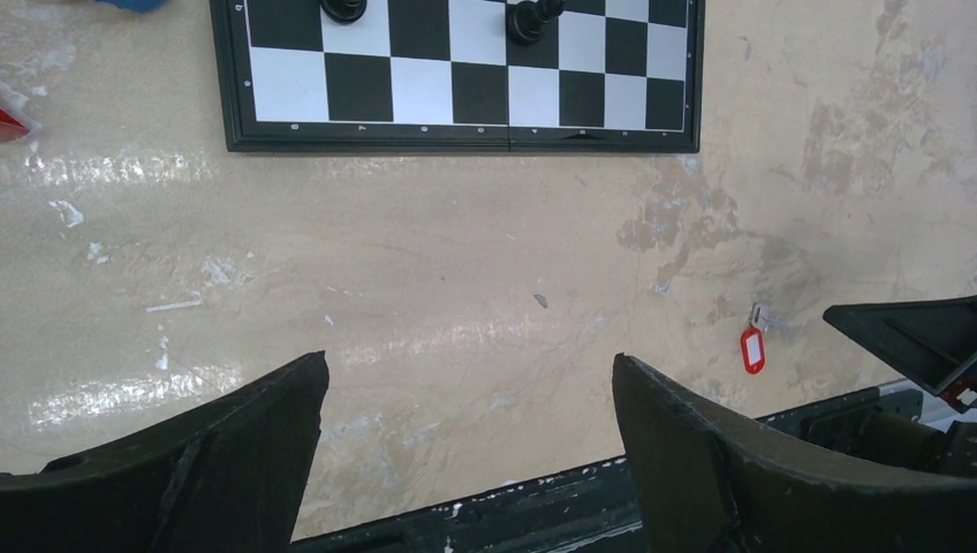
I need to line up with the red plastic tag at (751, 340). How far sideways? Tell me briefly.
Maybe 24.5 cm to the right.

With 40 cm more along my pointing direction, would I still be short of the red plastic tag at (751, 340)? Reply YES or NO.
NO

